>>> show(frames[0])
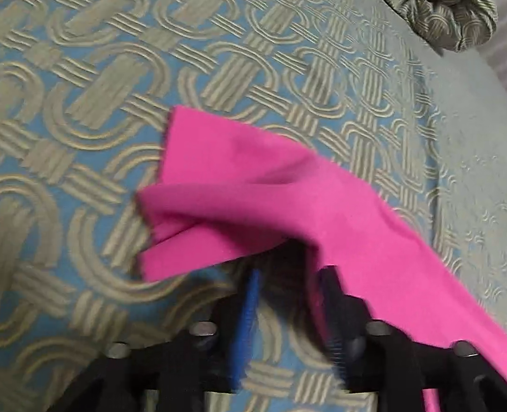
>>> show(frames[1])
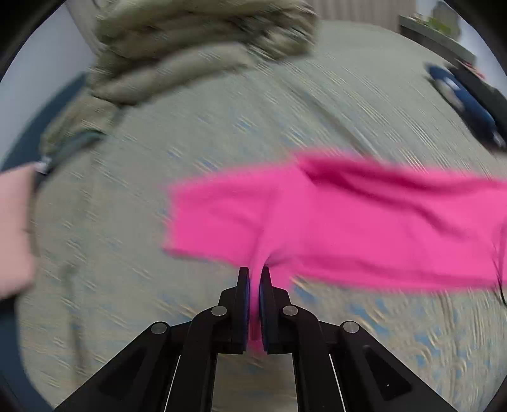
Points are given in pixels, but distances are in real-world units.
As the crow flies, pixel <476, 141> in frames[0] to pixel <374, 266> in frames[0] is 427 millimetres.
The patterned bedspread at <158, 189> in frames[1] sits 273 millimetres from the camera.
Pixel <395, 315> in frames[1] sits 140 millimetres from the camera.
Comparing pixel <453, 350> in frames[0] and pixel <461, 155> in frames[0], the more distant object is pixel <461, 155> in frames[0].
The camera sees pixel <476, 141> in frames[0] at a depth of 412 millimetres.
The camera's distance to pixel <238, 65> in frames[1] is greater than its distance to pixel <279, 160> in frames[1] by 134 millimetres.
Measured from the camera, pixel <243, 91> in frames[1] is 333 millimetres away.
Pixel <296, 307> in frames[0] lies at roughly 164 millimetres from the camera.
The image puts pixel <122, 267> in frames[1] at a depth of 235 millimetres.
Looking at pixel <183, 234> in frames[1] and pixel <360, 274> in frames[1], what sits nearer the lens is pixel <360, 274> in frames[1].
